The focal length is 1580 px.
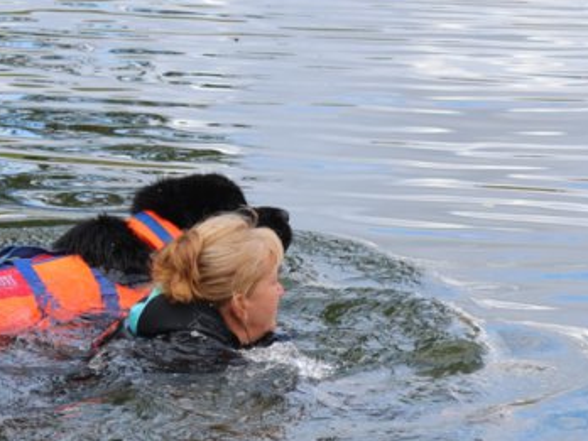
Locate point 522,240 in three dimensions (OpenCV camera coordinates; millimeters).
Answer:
(1057, 96, 7462)

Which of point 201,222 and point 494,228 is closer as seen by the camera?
point 201,222

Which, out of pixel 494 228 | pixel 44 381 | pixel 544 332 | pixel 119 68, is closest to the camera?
pixel 44 381

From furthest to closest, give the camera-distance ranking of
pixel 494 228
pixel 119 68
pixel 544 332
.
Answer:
1. pixel 119 68
2. pixel 494 228
3. pixel 544 332

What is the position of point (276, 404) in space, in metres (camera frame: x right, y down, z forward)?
(-0.06, 0.60, 5.16)

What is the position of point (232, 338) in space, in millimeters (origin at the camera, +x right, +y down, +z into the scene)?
(-207, 398, 5323)

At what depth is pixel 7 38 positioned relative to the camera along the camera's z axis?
39.5 feet

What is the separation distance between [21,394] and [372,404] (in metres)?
1.16

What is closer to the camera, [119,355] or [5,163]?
[119,355]

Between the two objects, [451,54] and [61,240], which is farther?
[451,54]

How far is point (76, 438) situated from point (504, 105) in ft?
19.6

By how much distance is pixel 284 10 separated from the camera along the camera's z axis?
13.9 m

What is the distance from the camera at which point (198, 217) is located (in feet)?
18.4

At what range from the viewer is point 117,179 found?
8.15m

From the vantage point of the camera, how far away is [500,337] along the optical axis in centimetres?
607

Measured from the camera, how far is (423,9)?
14.1m

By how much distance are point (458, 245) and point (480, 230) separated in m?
0.31

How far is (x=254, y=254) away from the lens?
524 centimetres

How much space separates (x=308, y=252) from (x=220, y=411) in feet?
6.72

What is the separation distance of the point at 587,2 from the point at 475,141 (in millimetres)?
5754

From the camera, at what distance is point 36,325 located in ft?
17.4

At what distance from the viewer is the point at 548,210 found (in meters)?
7.97

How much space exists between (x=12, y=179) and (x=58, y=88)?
7.84ft
